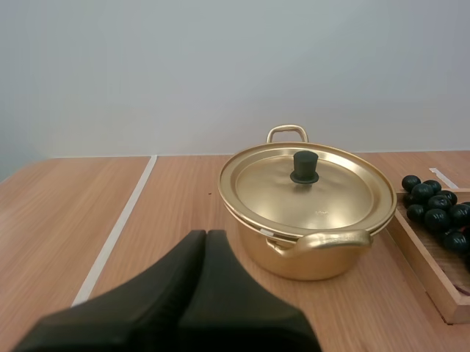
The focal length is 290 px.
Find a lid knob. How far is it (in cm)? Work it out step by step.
Position in the image: (305, 159)
Endpoints: (304, 151), (304, 183)
Size in the image = 183 - 151 = 32 px
Actual size ≈ 3.1 cm
Distance from the camera = focal length · actual size / size in the image = 290 · 3.1 / 32 = 28.1 cm
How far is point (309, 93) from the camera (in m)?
0.446
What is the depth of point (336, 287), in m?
0.264
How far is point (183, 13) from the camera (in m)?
0.387
